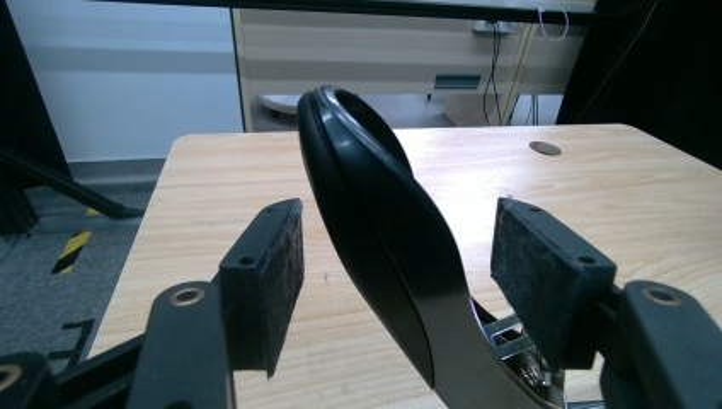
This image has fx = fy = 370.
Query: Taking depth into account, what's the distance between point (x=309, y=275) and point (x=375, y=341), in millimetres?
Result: Approximately 84 mm.
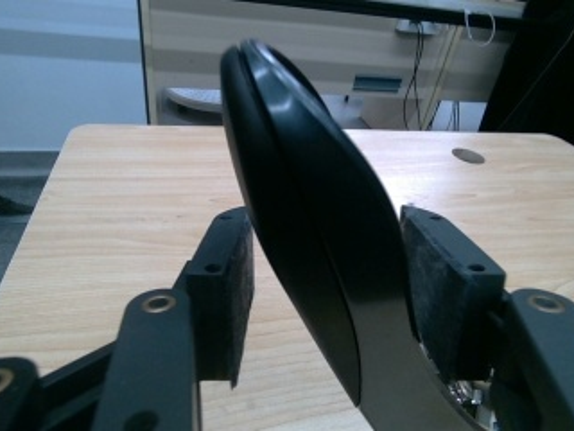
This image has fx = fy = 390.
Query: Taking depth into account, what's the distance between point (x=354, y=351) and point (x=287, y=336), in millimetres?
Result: Approximately 208 mm.
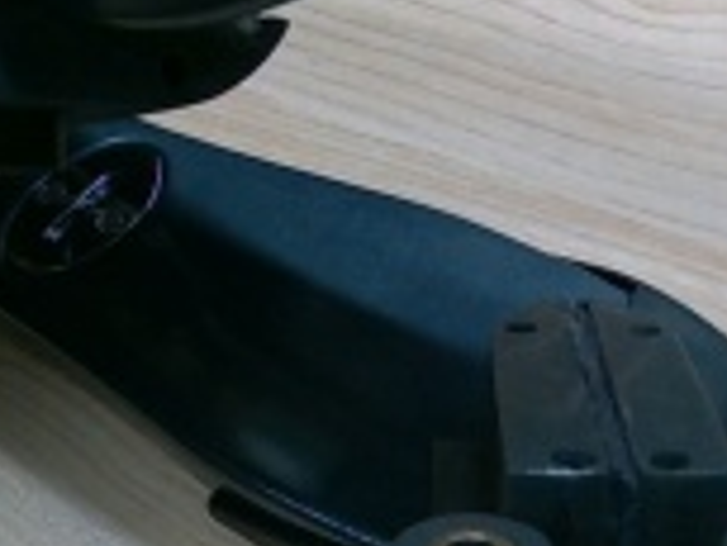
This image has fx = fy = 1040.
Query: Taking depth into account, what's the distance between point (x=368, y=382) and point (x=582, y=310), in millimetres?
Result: Approximately 38 mm.
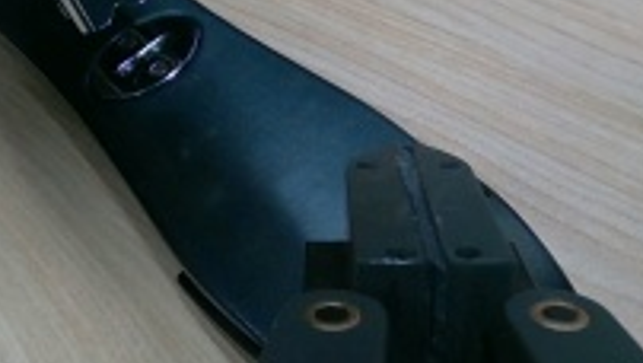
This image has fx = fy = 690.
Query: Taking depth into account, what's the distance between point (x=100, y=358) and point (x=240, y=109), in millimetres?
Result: Approximately 56 mm.
